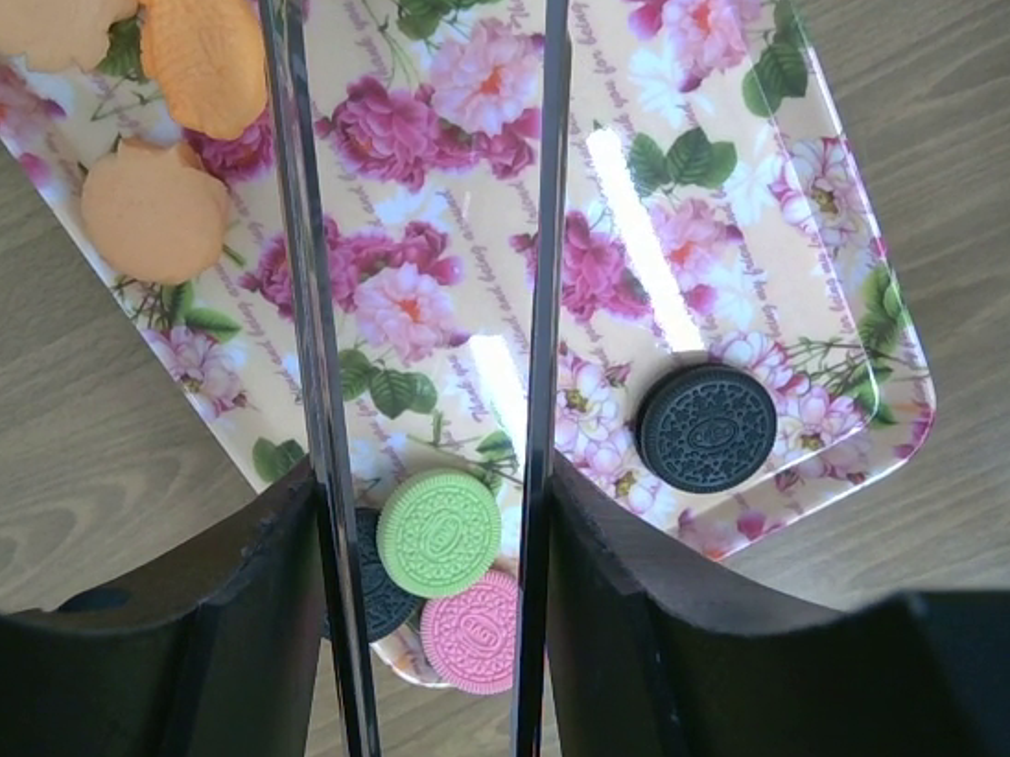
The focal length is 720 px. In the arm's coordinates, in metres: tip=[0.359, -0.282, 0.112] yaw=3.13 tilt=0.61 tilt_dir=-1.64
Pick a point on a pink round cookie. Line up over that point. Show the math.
Pink round cookie: at (469, 627)
Spot straight below the gripper: (424, 355)
Offset right in the image ≈ 0.014 m
Offset up in the image ≈ -0.099 m
Image right, in the arm's axes = (cos(yaw), sin(yaw)) = (cos(3.13), sin(3.13)) = (-1.000, 0.012)
Image up, in the arm's axes = (-sin(yaw), cos(yaw)) = (-0.012, -1.000)
Move = offset right * image right + offset up * image up = 0.014 * (-1.000, 0.012) + (-0.099) * (-0.012, -1.000) = (-0.013, 0.099) m
New position = tip + move = (0.359, -0.282) + (-0.013, 0.099) = (0.346, -0.183) m
Distance to move = sqrt((-0.013)^2 + 0.099^2) = 0.100 m
Lined up before moving (within 0.02 m)? 0.100 >= 0.02, so no
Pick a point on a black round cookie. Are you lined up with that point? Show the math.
Black round cookie: at (706, 419)
Spot straight below the gripper: (424, 355)
Offset right in the image ≈ 0.093 m
Offset up in the image ≈ -0.021 m
Image right, in the arm's axes = (cos(yaw), sin(yaw)) = (cos(3.13), sin(3.13)) = (-1.000, 0.012)
Image up, in the arm's axes = (-sin(yaw), cos(yaw)) = (-0.012, -1.000)
Move = offset right * image right + offset up * image up = 0.093 * (-1.000, 0.012) + (-0.021) * (-0.012, -1.000) = (-0.093, 0.022) m
New position = tip + move = (0.359, -0.282) + (-0.093, 0.022) = (0.266, -0.260) m
Distance to move = sqrt((-0.093)^2 + 0.022^2) = 0.096 m
Lined up (within 0.02 m)? 0.096 >= 0.02, so no
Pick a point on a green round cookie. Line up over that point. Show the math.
Green round cookie: at (441, 520)
Spot straight below the gripper: (424, 355)
Offset right in the image ≈ 0.005 m
Offset up in the image ≈ -0.055 m
Image right, in the arm's axes = (cos(yaw), sin(yaw)) = (cos(3.13), sin(3.13)) = (-1.000, 0.012)
Image up, in the arm's axes = (-sin(yaw), cos(yaw)) = (-0.012, -1.000)
Move = offset right * image right + offset up * image up = 0.005 * (-1.000, 0.012) + (-0.055) * (-0.012, -1.000) = (-0.004, 0.055) m
New position = tip + move = (0.359, -0.282) + (-0.004, 0.055) = (0.355, -0.227) m
Distance to move = sqrt((-0.004)^2 + 0.055^2) = 0.055 m
Lined up before moving (within 0.02 m)? 0.055 >= 0.02, so no
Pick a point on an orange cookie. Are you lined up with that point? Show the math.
Orange cookie: at (153, 209)
Spot straight below the gripper: (424, 355)
Offset right in the image ≈ -0.079 m
Offset up in the image ≈ 0.049 m
Image right, in the arm's axes = (cos(yaw), sin(yaw)) = (cos(3.13), sin(3.13)) = (-1.000, 0.012)
Image up, in the arm's axes = (-sin(yaw), cos(yaw)) = (-0.012, -1.000)
Move = offset right * image right + offset up * image up = -0.079 * (-1.000, 0.012) + 0.049 * (-0.012, -1.000) = (0.078, -0.050) m
New position = tip + move = (0.359, -0.282) + (0.078, -0.050) = (0.437, -0.332) m
Distance to move = sqrt(0.078^2 + (-0.050)^2) = 0.093 m
Lined up (within 0.02 m)? 0.093 >= 0.02, so no
